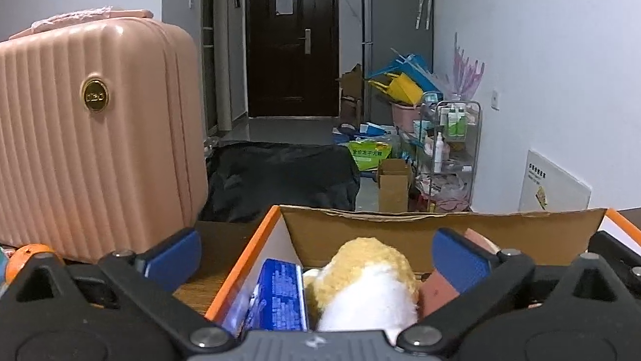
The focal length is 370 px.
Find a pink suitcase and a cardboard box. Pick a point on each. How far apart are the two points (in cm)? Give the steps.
Pink suitcase: pixel (77, 125), depth ≈ 25.5 cm
Cardboard box: pixel (393, 176), depth ≈ 196.5 cm
Offset across the image ≈ 64.9 cm
Depth offset = 196.5 − 25.5 = 171.0 cm
Total distance = √(offset across the image² + depth offset²) = √(64.9² + 171.0²) = 182.9 cm
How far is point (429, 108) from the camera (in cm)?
193.7
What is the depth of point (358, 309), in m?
0.162
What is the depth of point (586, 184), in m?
0.873
